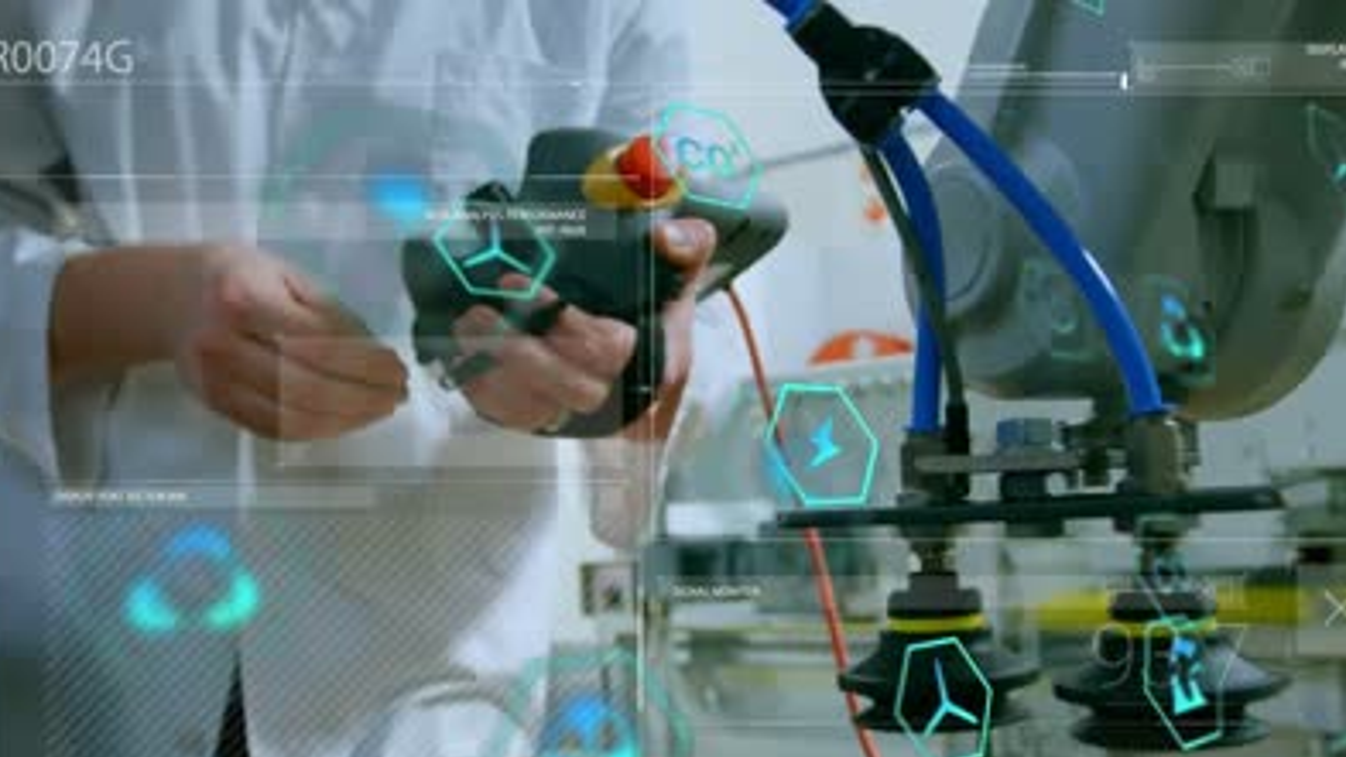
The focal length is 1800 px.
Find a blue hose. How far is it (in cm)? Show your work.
Location: (1060, 248)
Edge pixels: (940, 94), (1166, 409)
Size in the image = sqrt((1166 - 940)^2 + (409 - 94)^2) = 388 px
Real size: about 16.2 cm
Depth = focal length * real size / size in the image = 1800 * 16.2 / 388 = 75.2 cm
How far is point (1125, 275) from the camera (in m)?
0.775
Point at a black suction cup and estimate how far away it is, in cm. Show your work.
Location: (1166, 679)
Edge pixels: (1063, 676), (1289, 683)
Size in the image = sqrt((1289 - 1063)^2 + (683 - 676)^2) = 226 px
Real size: about 10.1 cm
Depth = focal length * real size / size in the image = 1800 * 10.1 / 226 = 80.4 cm
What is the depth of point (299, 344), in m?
0.858
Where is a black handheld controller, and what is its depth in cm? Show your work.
Location: (580, 258)
Edge pixels: (412, 303), (782, 207)
Size in the image = sqrt((782 - 412)^2 + (303 - 207)^2) = 382 px
Real size: about 18.0 cm
Depth = focal length * real size / size in the image = 1800 * 18.0 / 382 = 84.8 cm
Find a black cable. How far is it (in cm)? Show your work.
Location: (923, 279)
Edge pixels: (871, 149), (967, 409)
Size in the image = sqrt((967 - 871)^2 + (409 - 149)^2) = 277 px
Real size: about 12.2 cm
Depth = focal length * real size / size in the image = 1800 * 12.2 / 277 = 79.3 cm
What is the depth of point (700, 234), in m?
0.866
